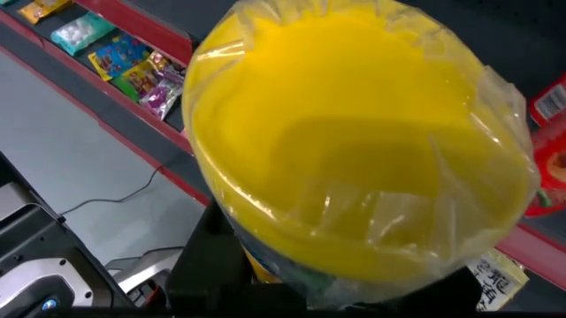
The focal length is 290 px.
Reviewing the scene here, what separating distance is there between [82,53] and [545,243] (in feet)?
3.900

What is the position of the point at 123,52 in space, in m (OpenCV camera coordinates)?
(-0.500, -0.337, 0.909)

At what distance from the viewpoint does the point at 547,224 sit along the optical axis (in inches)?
10.93

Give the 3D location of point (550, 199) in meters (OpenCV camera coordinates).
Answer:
(0.220, 0.032, 0.244)

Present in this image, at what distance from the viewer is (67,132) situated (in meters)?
1.372

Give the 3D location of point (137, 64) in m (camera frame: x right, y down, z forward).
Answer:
(-0.454, -0.300, 0.905)

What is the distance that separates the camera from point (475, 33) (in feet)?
1.357

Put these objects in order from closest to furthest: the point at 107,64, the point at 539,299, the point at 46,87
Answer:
the point at 539,299
the point at 107,64
the point at 46,87

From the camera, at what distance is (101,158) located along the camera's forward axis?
4.323ft

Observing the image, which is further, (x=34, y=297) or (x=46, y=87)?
(x=46, y=87)

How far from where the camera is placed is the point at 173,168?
1.192 m

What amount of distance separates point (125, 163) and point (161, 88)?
608mm

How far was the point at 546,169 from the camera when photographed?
0.776 feet

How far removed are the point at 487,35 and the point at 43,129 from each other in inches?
67.78

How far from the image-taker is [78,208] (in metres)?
1.249

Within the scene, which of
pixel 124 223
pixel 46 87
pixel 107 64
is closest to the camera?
pixel 107 64

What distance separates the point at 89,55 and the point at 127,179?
570mm

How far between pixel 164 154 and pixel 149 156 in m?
0.075

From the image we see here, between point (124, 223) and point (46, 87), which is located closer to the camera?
point (124, 223)

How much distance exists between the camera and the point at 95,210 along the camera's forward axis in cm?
124.6

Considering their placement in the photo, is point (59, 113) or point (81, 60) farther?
point (59, 113)

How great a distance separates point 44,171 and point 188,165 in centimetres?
69.3

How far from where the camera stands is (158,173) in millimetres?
1284
